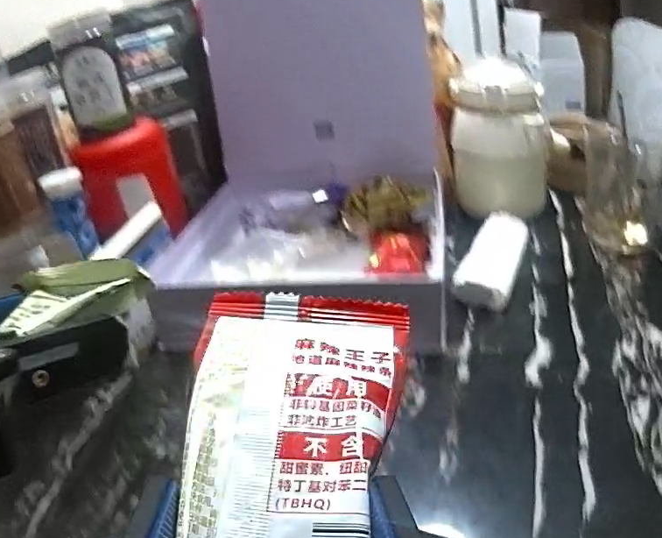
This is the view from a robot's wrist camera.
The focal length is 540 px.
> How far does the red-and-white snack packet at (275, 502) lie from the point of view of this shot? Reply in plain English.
About 11.0 centimetres.
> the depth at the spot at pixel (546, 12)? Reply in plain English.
About 340.3 centimetres.
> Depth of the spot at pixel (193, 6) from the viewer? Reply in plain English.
I'd estimate 53.7 centimetres.
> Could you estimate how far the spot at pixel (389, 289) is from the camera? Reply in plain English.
Looks like 35.8 centimetres.
